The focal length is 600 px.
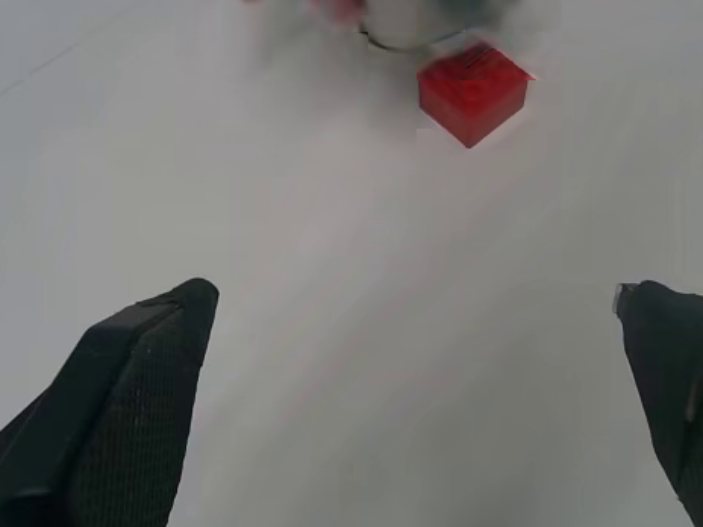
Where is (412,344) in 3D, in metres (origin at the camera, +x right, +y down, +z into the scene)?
(0.022, 0.029, 0.211)

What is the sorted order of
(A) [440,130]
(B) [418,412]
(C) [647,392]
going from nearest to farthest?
(C) [647,392], (B) [418,412], (A) [440,130]

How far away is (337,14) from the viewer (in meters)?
0.22

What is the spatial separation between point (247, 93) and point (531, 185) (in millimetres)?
134

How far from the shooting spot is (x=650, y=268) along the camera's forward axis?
0.677 feet

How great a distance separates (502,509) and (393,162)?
0.14 meters

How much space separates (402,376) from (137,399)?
0.14m

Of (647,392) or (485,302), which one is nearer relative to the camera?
(647,392)

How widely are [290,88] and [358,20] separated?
0.06m

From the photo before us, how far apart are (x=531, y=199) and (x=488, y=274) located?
0.122 feet

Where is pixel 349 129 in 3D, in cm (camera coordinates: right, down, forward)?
(-0.1, -5.8, 25.9)

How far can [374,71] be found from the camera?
10.59 inches

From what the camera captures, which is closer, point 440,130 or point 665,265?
point 665,265

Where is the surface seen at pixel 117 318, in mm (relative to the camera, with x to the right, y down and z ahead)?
(-31, 7, 80)

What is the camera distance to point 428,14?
199mm

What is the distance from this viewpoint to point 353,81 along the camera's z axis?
0.880 ft

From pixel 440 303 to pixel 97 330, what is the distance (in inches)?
6.12

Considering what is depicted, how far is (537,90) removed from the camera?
252mm

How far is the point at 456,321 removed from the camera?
8.36 inches

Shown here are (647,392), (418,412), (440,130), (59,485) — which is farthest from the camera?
(440,130)

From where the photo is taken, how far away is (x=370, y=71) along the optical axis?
26.9 centimetres

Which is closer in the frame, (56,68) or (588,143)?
(588,143)

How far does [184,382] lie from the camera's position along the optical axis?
88 mm
